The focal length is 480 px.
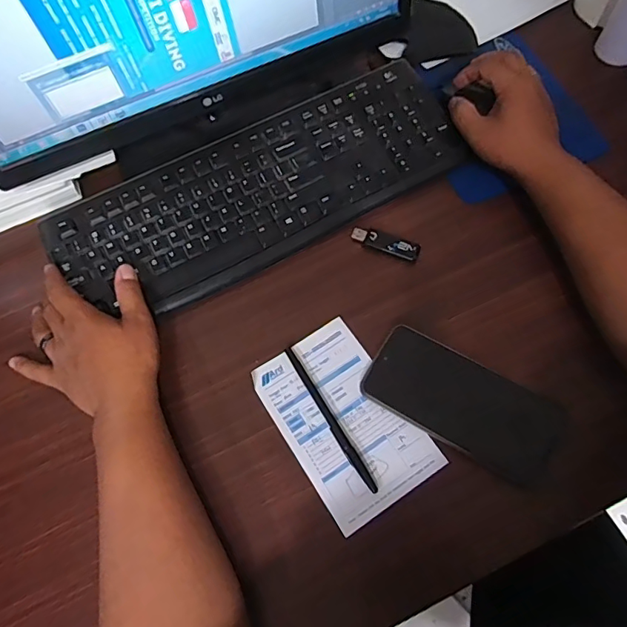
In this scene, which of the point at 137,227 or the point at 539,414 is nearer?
the point at 539,414

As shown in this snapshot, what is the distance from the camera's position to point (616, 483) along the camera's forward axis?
0.393 meters

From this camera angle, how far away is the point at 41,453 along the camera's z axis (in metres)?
0.450

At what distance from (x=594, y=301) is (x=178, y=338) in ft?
1.261

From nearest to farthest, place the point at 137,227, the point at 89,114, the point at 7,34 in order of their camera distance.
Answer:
1. the point at 7,34
2. the point at 89,114
3. the point at 137,227

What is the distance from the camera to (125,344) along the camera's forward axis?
40.8 cm

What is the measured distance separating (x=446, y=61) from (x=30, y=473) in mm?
631

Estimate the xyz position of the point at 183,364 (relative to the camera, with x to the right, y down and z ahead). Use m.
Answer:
(-0.124, 0.048, 0.459)

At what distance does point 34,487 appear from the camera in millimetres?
437

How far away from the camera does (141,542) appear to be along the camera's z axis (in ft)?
1.126

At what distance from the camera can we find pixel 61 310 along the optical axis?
0.433 metres

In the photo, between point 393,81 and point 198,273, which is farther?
point 393,81

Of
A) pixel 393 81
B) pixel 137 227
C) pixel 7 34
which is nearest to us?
pixel 7 34

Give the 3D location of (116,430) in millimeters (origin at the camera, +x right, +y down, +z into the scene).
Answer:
(-157, 93, 384)

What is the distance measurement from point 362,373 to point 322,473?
0.096 meters

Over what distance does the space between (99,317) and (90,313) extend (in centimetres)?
1.1

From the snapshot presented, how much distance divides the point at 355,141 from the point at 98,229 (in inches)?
11.14

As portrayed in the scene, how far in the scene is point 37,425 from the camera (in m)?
0.457

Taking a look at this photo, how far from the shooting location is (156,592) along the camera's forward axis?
1.074 feet

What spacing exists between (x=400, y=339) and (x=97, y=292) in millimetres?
296

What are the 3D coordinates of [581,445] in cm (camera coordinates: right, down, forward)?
(22.8, 11.2, 41.1)

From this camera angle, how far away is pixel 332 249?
1.613ft

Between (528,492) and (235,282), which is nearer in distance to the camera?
(528,492)
